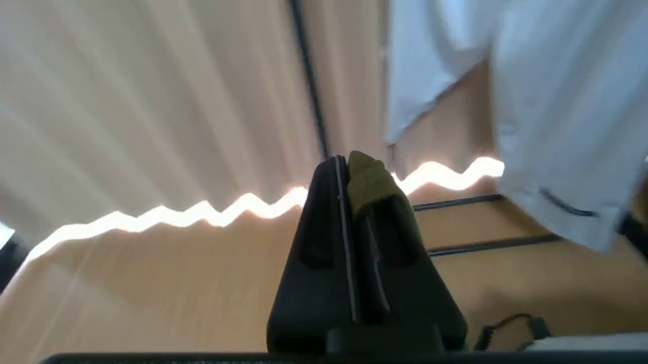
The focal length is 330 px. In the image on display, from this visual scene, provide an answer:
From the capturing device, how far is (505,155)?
0.687 m

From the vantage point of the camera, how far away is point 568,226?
0.654 m

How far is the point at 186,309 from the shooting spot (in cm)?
94.2

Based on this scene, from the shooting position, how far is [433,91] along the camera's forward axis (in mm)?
767

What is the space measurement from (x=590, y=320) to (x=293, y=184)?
828 millimetres

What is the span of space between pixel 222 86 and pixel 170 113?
0.166 m

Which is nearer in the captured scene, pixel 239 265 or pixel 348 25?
pixel 348 25

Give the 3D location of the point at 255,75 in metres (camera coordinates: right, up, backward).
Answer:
(-0.149, 0.251, -0.773)

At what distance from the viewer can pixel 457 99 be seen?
82.2cm

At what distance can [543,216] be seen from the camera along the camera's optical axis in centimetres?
69.0

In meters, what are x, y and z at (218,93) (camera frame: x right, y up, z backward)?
(-0.255, 0.224, -0.830)

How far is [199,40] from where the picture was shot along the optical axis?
2.405 feet

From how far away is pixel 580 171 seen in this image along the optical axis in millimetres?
612

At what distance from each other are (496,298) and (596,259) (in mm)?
276

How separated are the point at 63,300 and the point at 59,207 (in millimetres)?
304

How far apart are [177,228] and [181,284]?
0.734ft

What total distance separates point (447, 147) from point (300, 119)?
0.441m

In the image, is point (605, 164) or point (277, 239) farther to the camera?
point (277, 239)

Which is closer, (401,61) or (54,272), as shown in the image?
(401,61)

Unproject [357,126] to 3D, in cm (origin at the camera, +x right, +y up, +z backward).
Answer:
(10.7, 15.3, -91.4)

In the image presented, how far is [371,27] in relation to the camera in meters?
0.731
